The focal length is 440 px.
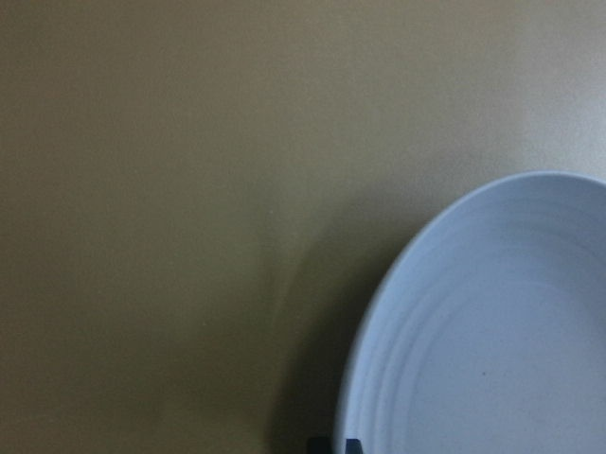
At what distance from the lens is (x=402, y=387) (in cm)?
17.5

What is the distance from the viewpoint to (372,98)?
0.191 metres

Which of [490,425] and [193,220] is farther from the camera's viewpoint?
[490,425]

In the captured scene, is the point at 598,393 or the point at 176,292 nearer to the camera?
the point at 176,292

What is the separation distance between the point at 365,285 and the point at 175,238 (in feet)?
0.253

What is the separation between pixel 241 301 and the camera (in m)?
0.160

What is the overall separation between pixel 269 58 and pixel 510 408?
0.598 ft

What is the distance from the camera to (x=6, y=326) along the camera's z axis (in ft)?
0.438

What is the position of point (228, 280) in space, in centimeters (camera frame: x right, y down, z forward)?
(-2.7, 1.9, 15.9)

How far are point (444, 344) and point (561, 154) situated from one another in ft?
0.406

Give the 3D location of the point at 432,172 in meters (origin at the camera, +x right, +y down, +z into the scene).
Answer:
(0.058, -0.025, 0.198)

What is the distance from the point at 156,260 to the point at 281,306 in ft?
0.158

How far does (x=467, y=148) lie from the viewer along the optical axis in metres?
0.207

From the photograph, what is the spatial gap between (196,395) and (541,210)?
161mm

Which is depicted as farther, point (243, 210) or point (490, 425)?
point (490, 425)

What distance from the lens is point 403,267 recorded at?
16.9 cm

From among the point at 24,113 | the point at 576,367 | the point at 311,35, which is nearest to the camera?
the point at 24,113

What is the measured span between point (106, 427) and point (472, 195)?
15.5 cm

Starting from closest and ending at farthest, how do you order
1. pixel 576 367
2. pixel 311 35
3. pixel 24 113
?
pixel 24 113 → pixel 311 35 → pixel 576 367

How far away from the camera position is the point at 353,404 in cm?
16.3

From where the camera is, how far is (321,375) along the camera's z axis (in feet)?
0.551

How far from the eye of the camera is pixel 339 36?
189 millimetres

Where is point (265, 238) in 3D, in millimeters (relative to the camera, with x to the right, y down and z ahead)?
(-14, 4, 166)
